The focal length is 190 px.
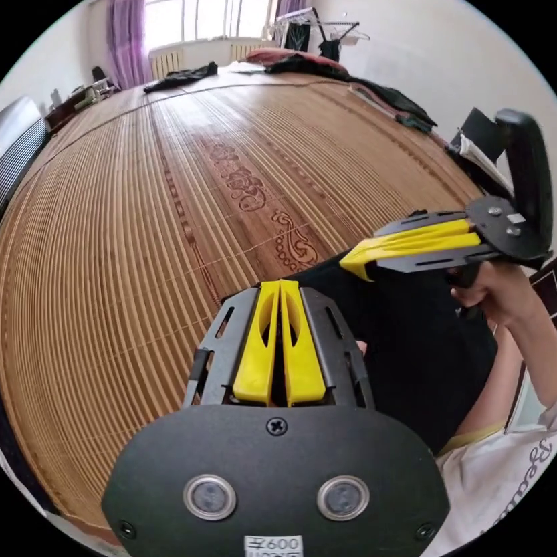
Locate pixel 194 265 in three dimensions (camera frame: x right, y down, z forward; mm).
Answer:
(-103, -17, 217)

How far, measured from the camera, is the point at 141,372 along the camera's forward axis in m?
0.158

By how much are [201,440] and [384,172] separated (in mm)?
514

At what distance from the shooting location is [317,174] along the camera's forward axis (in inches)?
12.38

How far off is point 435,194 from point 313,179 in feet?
1.214

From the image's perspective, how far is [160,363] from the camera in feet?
0.547

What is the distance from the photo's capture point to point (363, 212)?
29.0 cm

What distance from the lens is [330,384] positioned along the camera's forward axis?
63mm

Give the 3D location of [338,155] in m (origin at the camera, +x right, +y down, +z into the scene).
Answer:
(0.133, -0.276, 0.359)

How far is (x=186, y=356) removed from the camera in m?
0.175

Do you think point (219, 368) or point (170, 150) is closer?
point (219, 368)

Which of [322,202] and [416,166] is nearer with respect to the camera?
[322,202]

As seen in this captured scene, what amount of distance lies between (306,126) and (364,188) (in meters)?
0.260

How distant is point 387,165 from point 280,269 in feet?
1.358

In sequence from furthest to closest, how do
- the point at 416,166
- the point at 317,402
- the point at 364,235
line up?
the point at 416,166, the point at 364,235, the point at 317,402

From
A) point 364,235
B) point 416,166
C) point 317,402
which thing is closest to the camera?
point 317,402

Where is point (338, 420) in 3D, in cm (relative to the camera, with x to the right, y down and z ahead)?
(1.8, 4.3, 4.6)

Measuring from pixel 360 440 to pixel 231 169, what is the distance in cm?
36.5

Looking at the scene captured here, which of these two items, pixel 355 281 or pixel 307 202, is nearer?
pixel 355 281

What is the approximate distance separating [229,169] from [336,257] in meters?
0.241

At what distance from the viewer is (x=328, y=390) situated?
2.47 inches

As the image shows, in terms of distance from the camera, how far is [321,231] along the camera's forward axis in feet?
0.858

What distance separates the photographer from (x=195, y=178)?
27.8 cm
